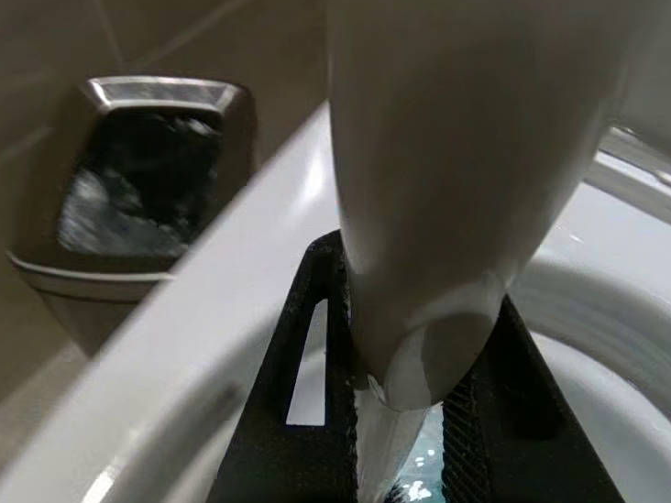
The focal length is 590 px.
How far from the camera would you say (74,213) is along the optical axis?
487 millimetres

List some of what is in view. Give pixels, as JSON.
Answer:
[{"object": "toilet brush", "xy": [454, 162]}]

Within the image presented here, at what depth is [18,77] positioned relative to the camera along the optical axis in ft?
1.689

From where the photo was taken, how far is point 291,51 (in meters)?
0.803

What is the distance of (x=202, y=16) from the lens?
64.4 centimetres

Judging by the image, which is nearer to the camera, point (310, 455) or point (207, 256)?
point (310, 455)

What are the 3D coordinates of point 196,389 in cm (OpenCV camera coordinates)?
(-6.3, 6.3, 26.6)

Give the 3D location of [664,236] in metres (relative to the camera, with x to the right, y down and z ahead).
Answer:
(0.168, -0.007, 0.300)

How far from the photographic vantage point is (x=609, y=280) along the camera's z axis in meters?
0.290

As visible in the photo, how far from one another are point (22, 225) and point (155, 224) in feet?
0.399

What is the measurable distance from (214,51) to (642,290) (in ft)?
1.807

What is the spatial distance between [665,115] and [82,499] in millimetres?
304

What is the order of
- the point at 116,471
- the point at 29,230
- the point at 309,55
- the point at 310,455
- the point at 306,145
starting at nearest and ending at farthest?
the point at 310,455 < the point at 116,471 < the point at 306,145 < the point at 29,230 < the point at 309,55

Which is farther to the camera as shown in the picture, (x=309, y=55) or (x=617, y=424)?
(x=309, y=55)

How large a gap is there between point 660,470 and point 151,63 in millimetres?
575

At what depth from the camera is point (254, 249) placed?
0.980 feet

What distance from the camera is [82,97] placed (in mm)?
541

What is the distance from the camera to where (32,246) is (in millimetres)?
449
